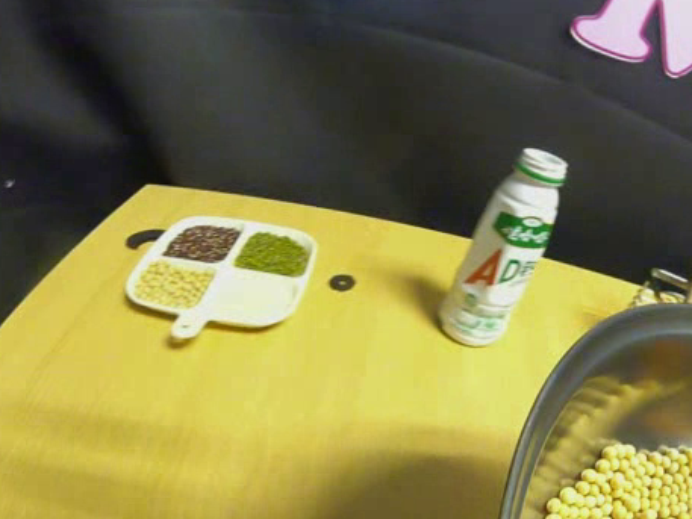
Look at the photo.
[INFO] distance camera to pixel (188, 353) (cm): 36.7
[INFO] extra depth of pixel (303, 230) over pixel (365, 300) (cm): 10.3
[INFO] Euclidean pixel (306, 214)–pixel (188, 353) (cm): 29.2
